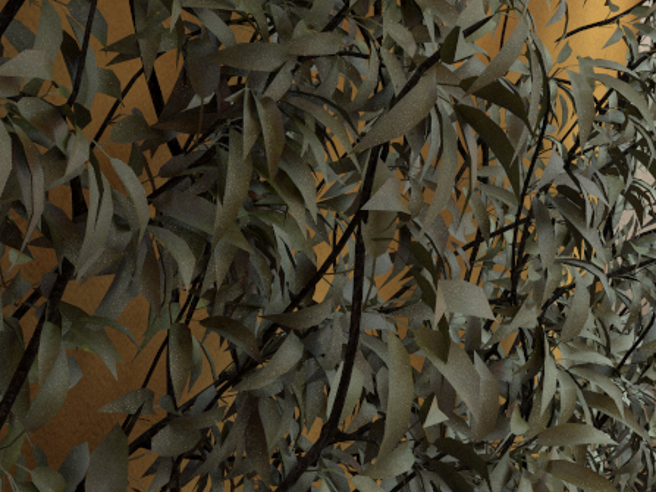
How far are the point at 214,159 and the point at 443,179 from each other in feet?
0.90

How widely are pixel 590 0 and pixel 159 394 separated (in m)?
1.44

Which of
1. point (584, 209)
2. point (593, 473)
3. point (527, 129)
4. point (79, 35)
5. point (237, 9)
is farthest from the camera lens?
point (584, 209)

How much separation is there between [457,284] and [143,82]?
2.04ft

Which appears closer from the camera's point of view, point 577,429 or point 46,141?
point 46,141

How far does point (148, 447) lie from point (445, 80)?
1.44ft

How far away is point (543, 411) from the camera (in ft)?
3.87

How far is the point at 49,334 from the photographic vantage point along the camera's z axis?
0.93 metres

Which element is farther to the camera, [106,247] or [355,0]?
[355,0]

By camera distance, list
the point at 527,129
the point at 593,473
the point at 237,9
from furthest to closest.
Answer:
the point at 593,473
the point at 237,9
the point at 527,129

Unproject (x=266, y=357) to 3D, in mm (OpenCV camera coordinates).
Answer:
(-53, 95, 1126)

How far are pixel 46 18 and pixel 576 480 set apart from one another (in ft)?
1.84

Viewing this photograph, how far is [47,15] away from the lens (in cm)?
88

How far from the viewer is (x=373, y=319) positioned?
3.95 feet

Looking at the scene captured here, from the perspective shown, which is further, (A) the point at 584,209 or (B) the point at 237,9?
(A) the point at 584,209

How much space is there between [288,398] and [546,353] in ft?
0.83

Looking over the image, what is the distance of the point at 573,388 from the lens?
3.96 feet

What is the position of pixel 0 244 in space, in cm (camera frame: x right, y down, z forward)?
(-26, 0, 105)

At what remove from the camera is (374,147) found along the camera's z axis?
86cm

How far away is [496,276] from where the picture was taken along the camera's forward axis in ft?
6.58

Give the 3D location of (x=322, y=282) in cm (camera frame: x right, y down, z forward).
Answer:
(-1, 5, 181)

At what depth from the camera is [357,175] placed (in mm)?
1408

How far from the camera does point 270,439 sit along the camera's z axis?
1.17 meters
